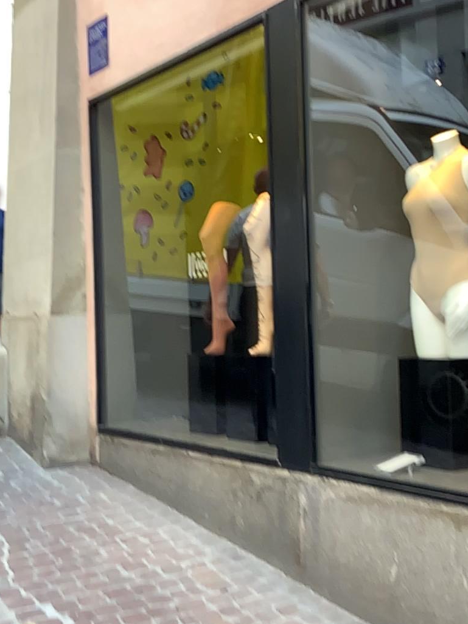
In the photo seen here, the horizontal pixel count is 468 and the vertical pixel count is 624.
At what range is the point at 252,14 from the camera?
393cm

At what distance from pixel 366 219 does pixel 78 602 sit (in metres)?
1.80

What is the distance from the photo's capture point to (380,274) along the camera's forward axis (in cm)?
385

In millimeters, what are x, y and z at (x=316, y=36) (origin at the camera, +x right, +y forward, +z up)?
(320, 3742, 1070)

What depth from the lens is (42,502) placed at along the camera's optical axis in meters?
4.60

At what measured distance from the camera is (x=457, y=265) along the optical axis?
3464mm

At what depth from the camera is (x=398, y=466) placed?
3530mm

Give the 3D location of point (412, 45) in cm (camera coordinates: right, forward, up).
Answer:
(74, 397, 110)

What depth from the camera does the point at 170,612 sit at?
11.2 ft

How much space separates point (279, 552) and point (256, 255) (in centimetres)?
118

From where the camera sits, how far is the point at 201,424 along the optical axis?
4.38m

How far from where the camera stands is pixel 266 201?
3698 millimetres

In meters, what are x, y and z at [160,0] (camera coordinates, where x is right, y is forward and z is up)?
(-0.34, 4.59, 1.47)

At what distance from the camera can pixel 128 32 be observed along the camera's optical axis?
4.87m
